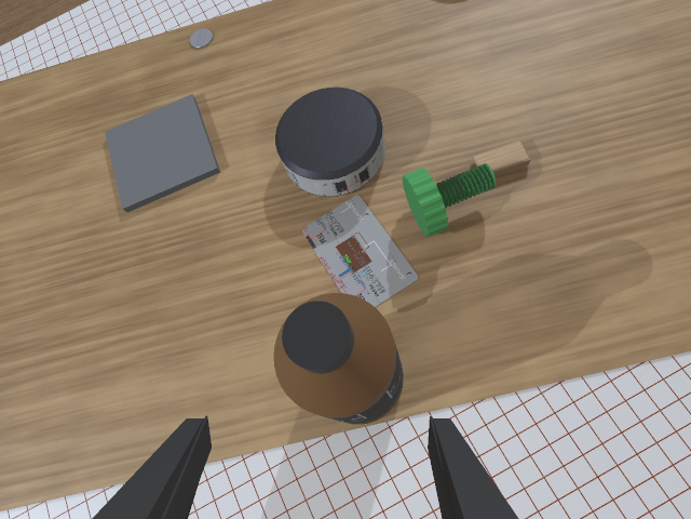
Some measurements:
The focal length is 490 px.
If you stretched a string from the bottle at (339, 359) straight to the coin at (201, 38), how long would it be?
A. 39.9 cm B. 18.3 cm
A
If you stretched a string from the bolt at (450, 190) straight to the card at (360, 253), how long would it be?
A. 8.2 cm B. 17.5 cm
A
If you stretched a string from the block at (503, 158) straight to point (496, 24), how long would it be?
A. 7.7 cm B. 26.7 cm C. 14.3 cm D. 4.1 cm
C
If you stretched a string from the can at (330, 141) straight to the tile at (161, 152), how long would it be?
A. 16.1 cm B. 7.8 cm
A
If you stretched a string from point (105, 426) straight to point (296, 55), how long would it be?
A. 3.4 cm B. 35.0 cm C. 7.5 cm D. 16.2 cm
B
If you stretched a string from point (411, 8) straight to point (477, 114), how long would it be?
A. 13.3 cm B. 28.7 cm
A
